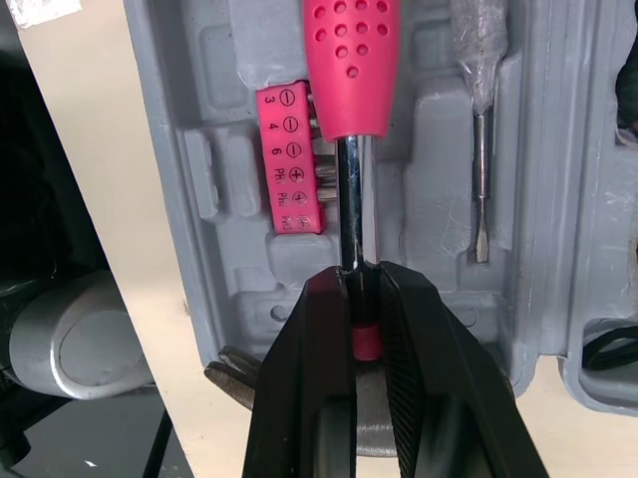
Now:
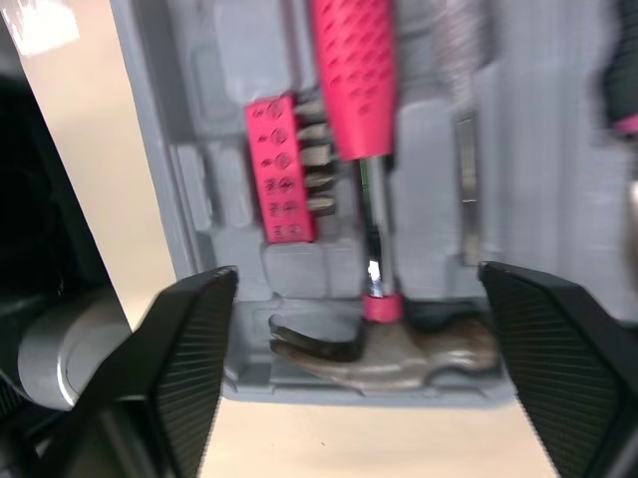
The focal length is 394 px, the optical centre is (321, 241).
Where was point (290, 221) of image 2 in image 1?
[299, 212]
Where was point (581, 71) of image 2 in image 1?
[603, 68]
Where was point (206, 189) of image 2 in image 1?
[213, 176]
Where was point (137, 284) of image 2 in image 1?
[137, 271]
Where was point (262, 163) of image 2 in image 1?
[272, 152]
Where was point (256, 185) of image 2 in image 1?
[265, 174]
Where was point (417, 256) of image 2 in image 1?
[426, 251]
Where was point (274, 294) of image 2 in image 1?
[279, 285]
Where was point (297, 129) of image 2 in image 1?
[309, 118]
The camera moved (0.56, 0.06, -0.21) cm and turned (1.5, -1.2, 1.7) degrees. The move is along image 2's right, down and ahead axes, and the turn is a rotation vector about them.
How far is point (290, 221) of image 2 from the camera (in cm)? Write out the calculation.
In image 1: (299, 212)
Lens distortion: small
With the camera's turn undone = (299, 212) rotated by (-1.5, 1.2, -1.7) degrees = (307, 223)
Parallax in x = 307 - 290 = 17 px
Pixels from centre = 307 - 321 = -14 px
Depth = (focal length × move right - pixels from centre × move ahead) / parallax = (394 × 0.56 - (-14) × (-0.21)) / 17 = (220.64 - 2.94) / 17 = 217.7 / 17 = 12.8 cm
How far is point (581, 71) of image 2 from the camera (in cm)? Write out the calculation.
In image 1: (603, 68)
Lens distortion: small
With the camera's turn undone = (603, 68) rotated by (-1.5, 1.2, -1.7) degrees = (607, 69)
Parallax in x = 607 - 581 = 26 px
Pixels from centre = 607 - 321 = 286 px
Depth = (focal length × move right - pixels from centre × move ahead) / parallax = (394 × 0.56 - 286 × (-0.21)) / 26 = (220.64 - (-60.06)) / 26 = 280.7 / 26 = 10.8 cm
